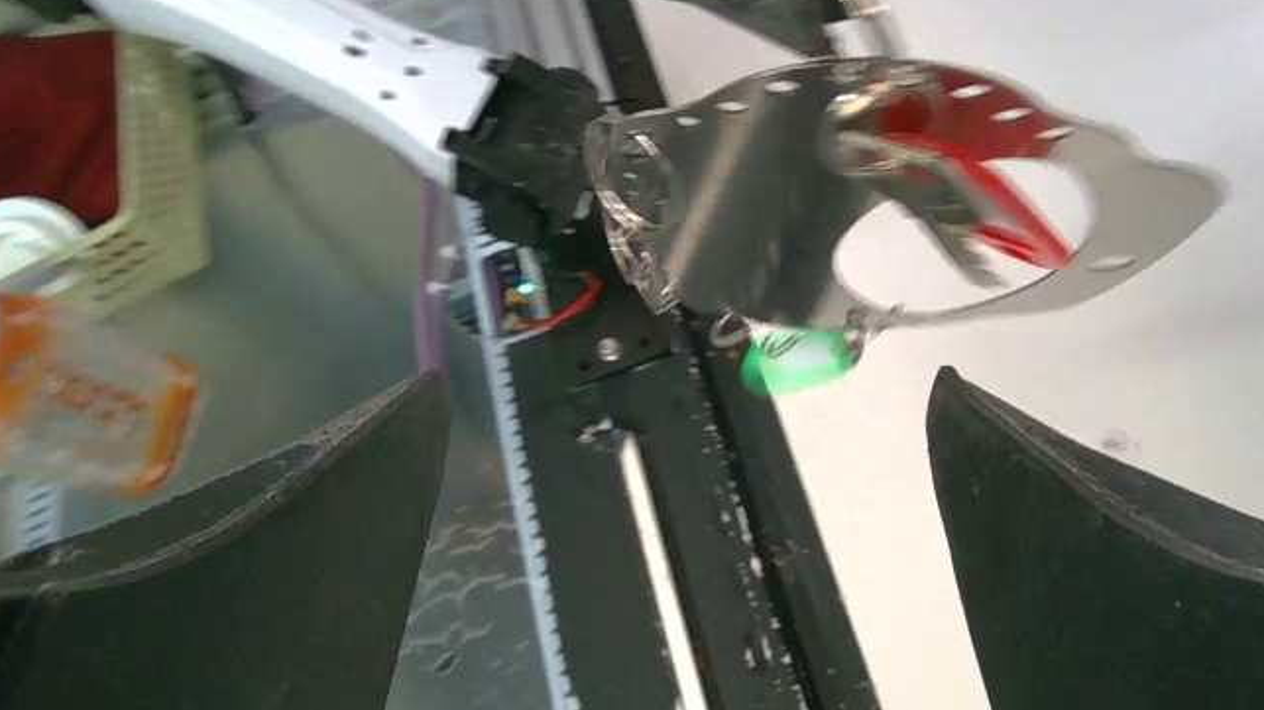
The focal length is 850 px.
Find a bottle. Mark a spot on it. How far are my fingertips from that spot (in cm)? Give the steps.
Where the fingertips would meet: pixel (683, 397), depth ≈ 14.9 cm
Bottle: pixel (6, 388), depth ≈ 45.9 cm
Forward = object depth − fingertip depth = 45.9 − 14.9 = 31.0 cm
Right of the fingertips ≈ -37.4 cm
Down from the fingertips ≈ 3.1 cm
Straight-line distance = √(forward² + right² + down²) = √(31.0² + (-37.4)² + 3.1²) = 48.7 cm
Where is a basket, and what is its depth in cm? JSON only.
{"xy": [144, 250], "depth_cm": 61.0}
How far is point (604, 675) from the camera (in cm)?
44.6
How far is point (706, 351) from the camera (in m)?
0.518
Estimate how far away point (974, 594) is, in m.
0.126
